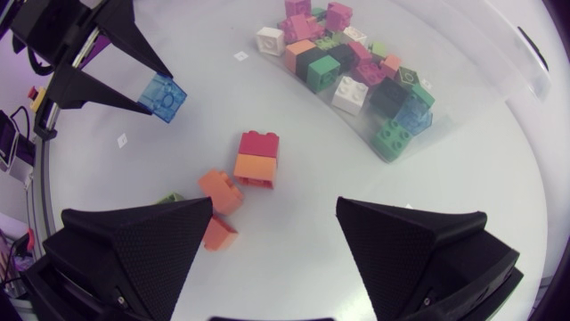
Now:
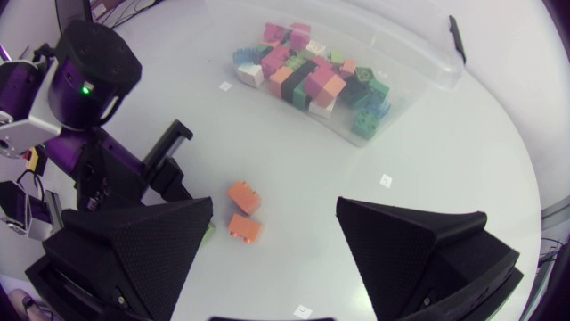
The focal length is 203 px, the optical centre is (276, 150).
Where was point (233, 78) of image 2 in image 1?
[252, 49]
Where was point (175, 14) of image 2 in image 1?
out of view
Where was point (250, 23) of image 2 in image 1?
out of view
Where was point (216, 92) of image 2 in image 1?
[230, 60]
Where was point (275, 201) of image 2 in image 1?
[261, 205]
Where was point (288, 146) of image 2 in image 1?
[296, 139]
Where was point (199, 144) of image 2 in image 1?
[192, 113]
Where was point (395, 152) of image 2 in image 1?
[426, 179]
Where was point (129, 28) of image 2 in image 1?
out of view
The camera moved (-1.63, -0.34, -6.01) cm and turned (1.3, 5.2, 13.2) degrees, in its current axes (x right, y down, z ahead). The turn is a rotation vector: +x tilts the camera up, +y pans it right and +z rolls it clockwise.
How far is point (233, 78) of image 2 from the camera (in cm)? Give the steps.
Match in image 1: (252, 49)
Lens distortion: too large to triangulate
Depth ≈ 32.2 cm
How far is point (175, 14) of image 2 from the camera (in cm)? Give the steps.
Match in image 1: out of view, so can't triangulate
Depth ≈ 46.9 cm
